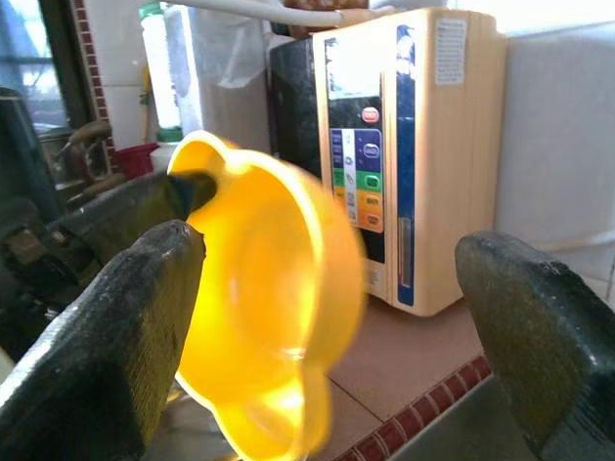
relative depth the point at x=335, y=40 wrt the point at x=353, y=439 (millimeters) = 90
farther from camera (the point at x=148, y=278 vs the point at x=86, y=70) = point at x=86, y=70
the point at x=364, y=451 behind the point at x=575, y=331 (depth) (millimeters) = 216
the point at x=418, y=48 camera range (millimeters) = 309
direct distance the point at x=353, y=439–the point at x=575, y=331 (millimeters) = 261
